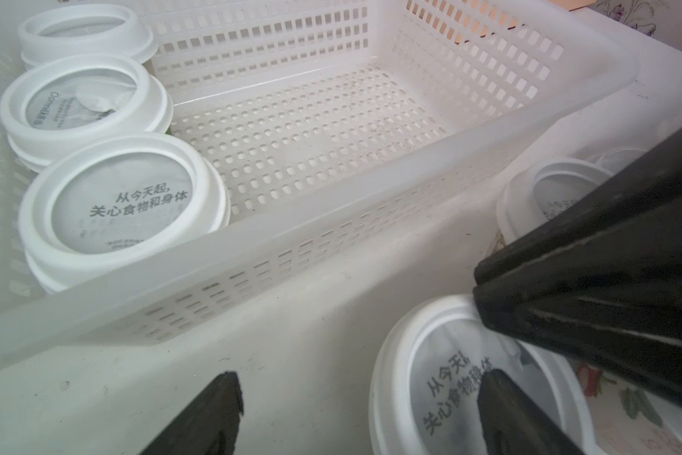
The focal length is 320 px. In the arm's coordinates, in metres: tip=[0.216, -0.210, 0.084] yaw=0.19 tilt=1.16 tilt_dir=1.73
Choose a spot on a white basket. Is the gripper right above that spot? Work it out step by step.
White basket: pixel (350, 55)
Where the gripper would land: (349, 424)
Offset right in the image ≈ -0.008 m
Offset up in the image ≈ 0.300 m
Image right, in the arm's axes = (cos(yaw), sin(yaw)) = (cos(0.19), sin(0.19)) = (0.982, 0.189)
Image up, in the arm's axes = (-sin(yaw), cos(yaw)) = (-0.189, 0.982)
Move = offset right × image right + offset up × image up = -0.008 × (0.982, 0.189) + 0.300 × (-0.189, 0.982) = (-0.065, 0.293) m
Goal = tip + move = (0.216, -0.210) + (-0.065, 0.293) = (0.151, 0.083) m
Length of the move = √((-0.065)² + 0.293²) = 0.300 m
Lined up (within 0.02 m)? 0.300 ≥ 0.02, so no
